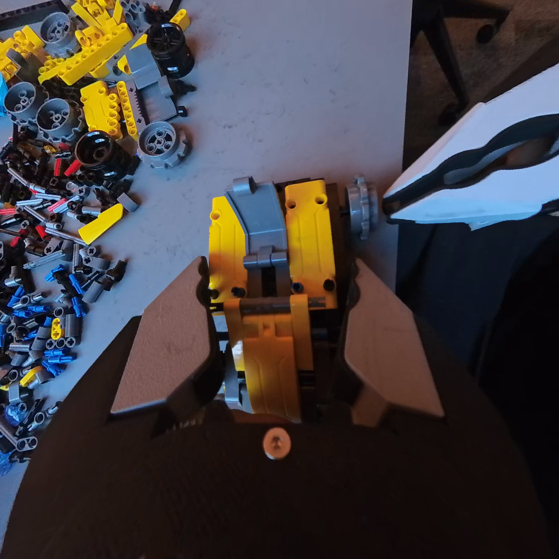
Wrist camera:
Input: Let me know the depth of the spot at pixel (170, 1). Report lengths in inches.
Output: approximately 9 inches
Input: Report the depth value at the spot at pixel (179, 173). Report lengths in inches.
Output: approximately 7 inches
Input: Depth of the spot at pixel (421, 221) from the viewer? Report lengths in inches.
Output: approximately 5 inches
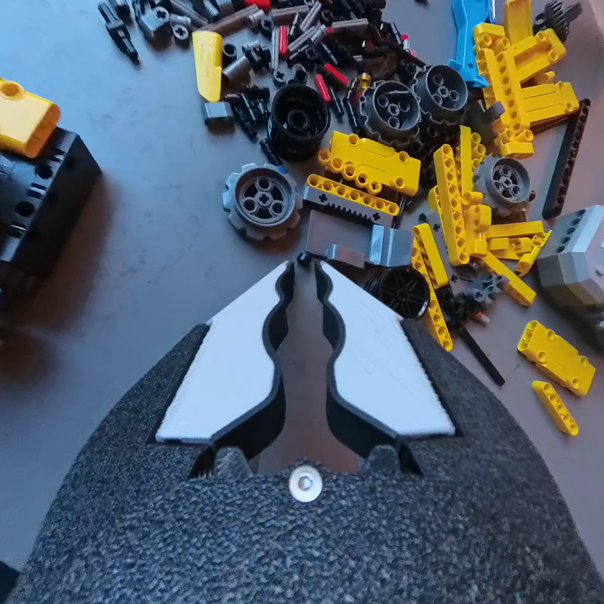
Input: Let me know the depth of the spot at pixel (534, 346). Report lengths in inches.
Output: approximately 7 inches
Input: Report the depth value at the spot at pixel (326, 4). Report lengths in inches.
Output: approximately 7 inches
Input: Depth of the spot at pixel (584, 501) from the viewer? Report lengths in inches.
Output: approximately 8 inches
